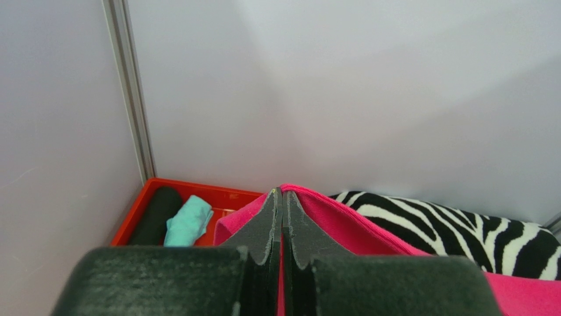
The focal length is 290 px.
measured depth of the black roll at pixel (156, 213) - 72.4 centimetres.
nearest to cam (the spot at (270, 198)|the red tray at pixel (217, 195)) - The spot at (270, 198).
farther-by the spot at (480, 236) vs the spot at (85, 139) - 16.4 centimetres.
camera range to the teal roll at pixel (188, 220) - 73.4 centimetres.
